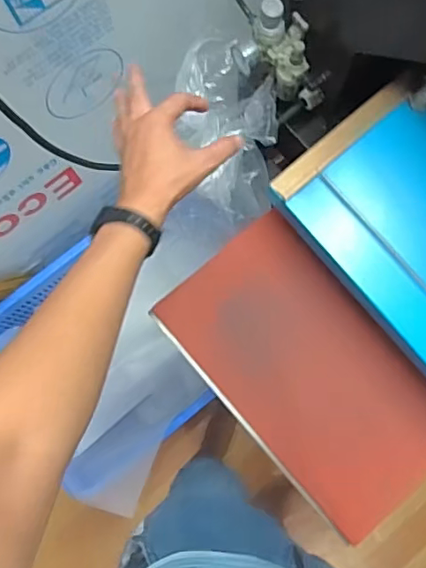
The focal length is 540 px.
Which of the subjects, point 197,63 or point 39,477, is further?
point 197,63

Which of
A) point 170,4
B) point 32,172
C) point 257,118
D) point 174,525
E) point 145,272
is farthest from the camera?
point 145,272

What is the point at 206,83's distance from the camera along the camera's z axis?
2.563 ft

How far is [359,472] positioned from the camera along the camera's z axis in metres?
0.690

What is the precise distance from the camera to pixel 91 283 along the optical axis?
0.455m

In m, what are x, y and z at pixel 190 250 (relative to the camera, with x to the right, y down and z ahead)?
(-0.046, -0.078, 1.299)

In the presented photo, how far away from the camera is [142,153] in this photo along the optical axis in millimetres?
543

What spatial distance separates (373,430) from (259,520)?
189 millimetres

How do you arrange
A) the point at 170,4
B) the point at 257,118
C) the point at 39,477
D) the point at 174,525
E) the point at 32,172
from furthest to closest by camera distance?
the point at 32,172 > the point at 170,4 > the point at 257,118 > the point at 174,525 > the point at 39,477

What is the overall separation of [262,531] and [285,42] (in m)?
0.621

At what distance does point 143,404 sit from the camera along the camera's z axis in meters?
1.280

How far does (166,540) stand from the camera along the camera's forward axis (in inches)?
23.70

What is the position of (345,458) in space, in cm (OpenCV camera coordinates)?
(17.6, 23.0, 68.9)

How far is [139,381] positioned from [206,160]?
0.825 m

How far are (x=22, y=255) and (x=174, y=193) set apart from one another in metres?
0.708

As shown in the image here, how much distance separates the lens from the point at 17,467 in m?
0.349

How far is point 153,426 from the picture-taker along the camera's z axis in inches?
49.82

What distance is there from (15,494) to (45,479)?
0.088ft

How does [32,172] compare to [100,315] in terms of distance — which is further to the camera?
[32,172]

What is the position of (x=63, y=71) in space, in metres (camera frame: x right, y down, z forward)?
(-0.200, -0.289, 0.780)

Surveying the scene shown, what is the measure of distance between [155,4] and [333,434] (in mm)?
672

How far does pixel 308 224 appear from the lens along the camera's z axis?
653 millimetres

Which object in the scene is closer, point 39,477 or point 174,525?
point 39,477
